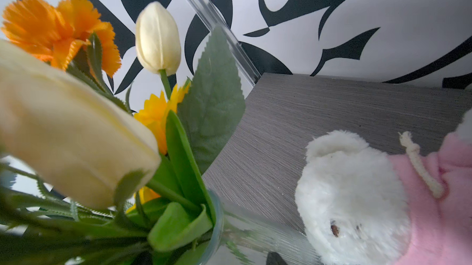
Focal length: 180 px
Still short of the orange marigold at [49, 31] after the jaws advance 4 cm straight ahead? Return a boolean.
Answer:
True
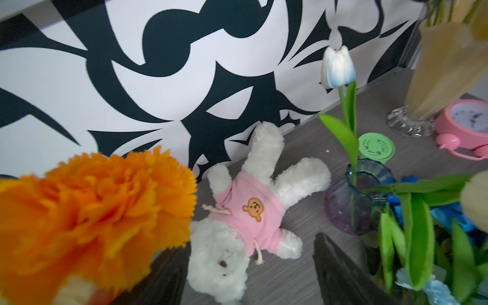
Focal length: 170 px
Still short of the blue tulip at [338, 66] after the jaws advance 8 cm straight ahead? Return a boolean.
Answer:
True
